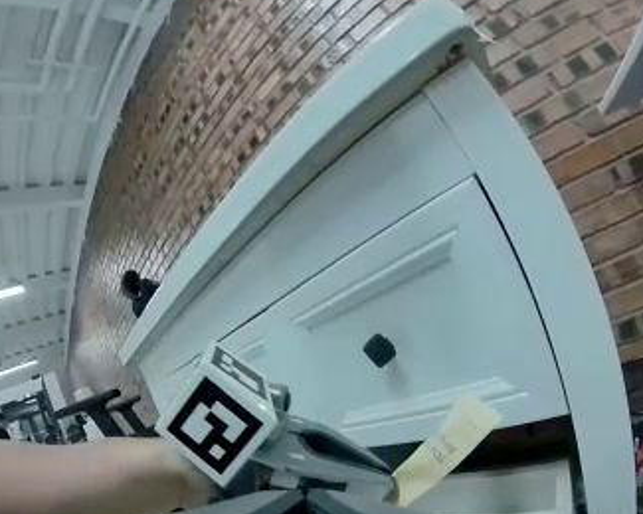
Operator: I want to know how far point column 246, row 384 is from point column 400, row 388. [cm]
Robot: I get 17.8 centimetres.
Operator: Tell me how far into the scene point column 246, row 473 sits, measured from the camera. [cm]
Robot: 17.7 centimetres, roughly.
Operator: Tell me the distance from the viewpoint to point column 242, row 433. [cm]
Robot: It's roughly 16.8 centimetres from the lens.
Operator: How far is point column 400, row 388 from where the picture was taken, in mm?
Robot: Roughly 293 millimetres from the viewpoint.
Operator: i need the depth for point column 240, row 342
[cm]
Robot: Approximately 44.9 centimetres.
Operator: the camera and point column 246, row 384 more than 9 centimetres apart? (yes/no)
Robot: Yes
